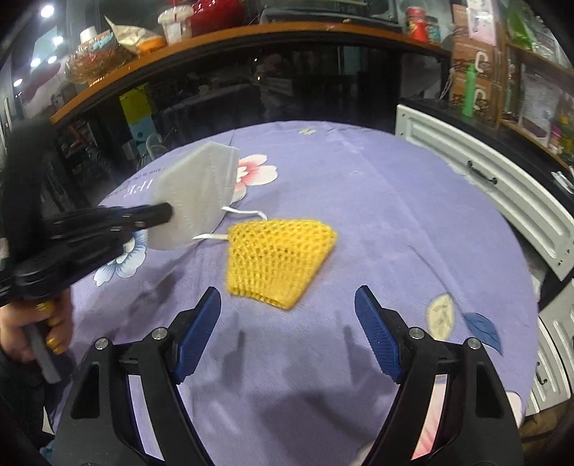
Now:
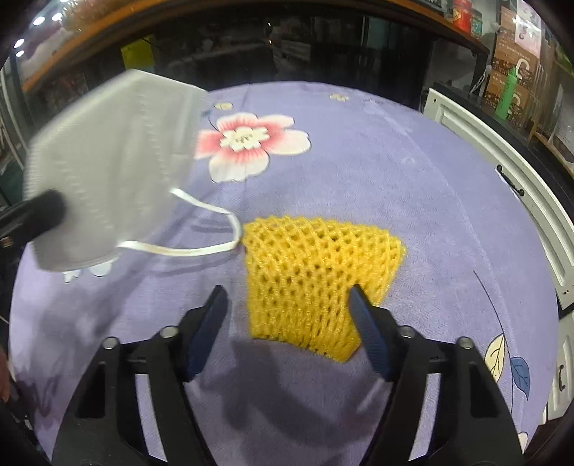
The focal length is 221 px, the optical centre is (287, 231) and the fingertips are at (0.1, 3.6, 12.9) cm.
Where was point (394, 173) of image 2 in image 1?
[341, 185]
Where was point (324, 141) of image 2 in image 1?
[289, 170]
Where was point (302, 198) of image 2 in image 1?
[268, 212]
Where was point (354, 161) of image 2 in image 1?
[310, 181]
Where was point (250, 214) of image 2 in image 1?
[232, 225]
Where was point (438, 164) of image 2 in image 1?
[384, 171]
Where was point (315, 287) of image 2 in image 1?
[270, 260]
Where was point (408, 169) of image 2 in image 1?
[355, 179]
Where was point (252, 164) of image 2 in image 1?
[235, 194]
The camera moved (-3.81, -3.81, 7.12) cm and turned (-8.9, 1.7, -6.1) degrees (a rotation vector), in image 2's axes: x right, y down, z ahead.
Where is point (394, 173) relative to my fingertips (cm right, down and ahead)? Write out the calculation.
Same point in image 1: (341, 185)
Lens distortion: too large to triangulate
Depth ~ 20.4 cm
Right of the camera ~ 11.0 cm
Down from the camera ~ -6.0 cm
Offset = (right, down, depth) - fingertips = (11.0, -6.0, 20.4) - (0.1, 3.6, 12.9) = (10.9, -9.6, 7.5) cm
Between the fingers? no
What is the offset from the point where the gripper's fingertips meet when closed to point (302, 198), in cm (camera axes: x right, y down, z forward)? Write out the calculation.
Same point in image 1: (268, 212)
Lens distortion: small
Without the rotation = (268, 212) rotated by (8.9, -1.7, 6.1) degrees = (265, 174)
Shift in x = 265 - 302 = -37 px
Pixels from centre = 265 - 287 = -22 px
Depth = (focal length * move right - pixels from centre * move ahead) / shift = (221 * (-3.81) - (-22) * 7.12) / (-37) = (-842.01 - (-156.64)) / (-37) = -685.37 / (-37) = 18.5 cm
Right of the camera = (x - centre x) * depth / focal length = (302 - 287) * 18.5 / 221 = 1.3 cm
Down from the camera = (y - centre y) * depth / focal length = (198 - 231) * 18.5 / 221 = -2.8 cm
Offset = (right, down, depth) - fingertips = (1.3, -2.8, 18.5) - (0.1, 3.6, 12.9) = (1.2, -6.4, 5.6) cm
Between the fingers? no
